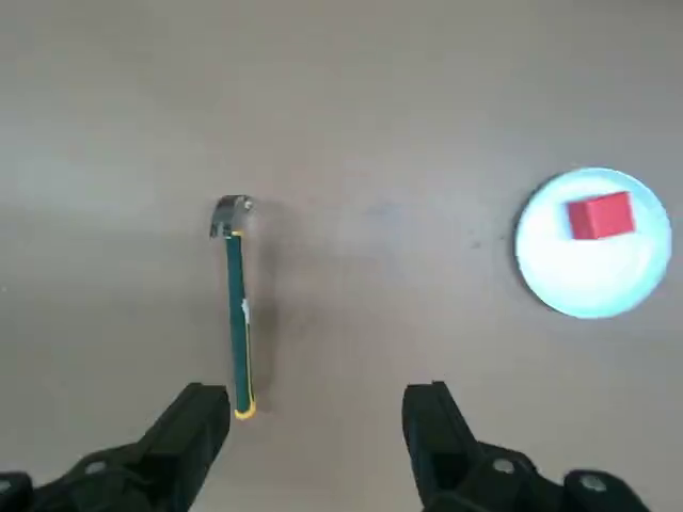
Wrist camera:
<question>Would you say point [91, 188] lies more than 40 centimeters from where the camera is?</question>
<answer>Yes</answer>
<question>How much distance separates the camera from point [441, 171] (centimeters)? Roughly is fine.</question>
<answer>52 centimeters</answer>
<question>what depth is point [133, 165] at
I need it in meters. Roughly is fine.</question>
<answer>0.53 meters</answer>
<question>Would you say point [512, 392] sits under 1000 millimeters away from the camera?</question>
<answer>Yes</answer>
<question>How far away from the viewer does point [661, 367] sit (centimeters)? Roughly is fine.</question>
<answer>53 centimeters</answer>
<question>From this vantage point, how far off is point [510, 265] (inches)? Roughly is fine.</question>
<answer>21 inches</answer>
